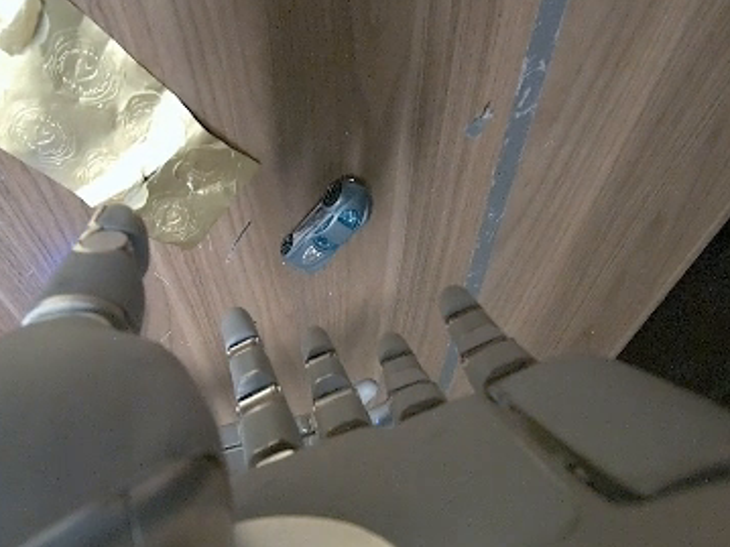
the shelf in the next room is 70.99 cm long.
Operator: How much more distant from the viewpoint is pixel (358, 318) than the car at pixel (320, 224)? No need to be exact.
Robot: 11 centimeters
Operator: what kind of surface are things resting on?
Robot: a wood-grain tabletop
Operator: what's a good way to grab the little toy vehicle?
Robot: gently pinch it by its sides
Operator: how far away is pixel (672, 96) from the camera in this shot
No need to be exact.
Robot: 36 centimeters
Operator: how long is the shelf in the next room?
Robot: 70.99 cm
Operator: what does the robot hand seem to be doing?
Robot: reaching out to pick something up
